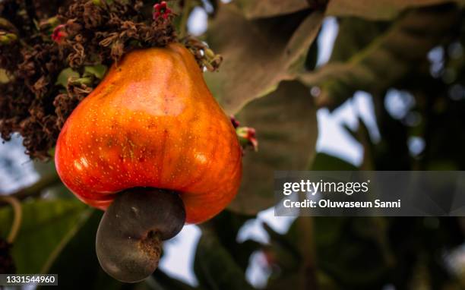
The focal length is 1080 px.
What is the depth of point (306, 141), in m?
0.500
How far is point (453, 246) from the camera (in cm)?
65.4
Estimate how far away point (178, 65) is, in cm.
38.8
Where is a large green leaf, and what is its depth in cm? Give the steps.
Position in the image: (380, 52)
Opposite edges: (308, 84), (457, 11)
Size in pixels = sqrt((457 - 308)^2 + (84 - 11)^2) = 166 px
Real size: about 9.3 cm
Depth = focal length * real size / size in pixels = 1080 * 9.3 / 166 = 60.5 cm
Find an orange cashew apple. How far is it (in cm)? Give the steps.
Position in the image: (150, 150)
Opposite edges: (123, 280), (173, 43)
Size in pixels = sqrt((173 - 123)^2 + (280 - 43)^2) = 242 px
Real size: about 8.3 cm
Depth = focal length * real size / size in pixels = 1080 * 8.3 / 242 = 37.0 cm
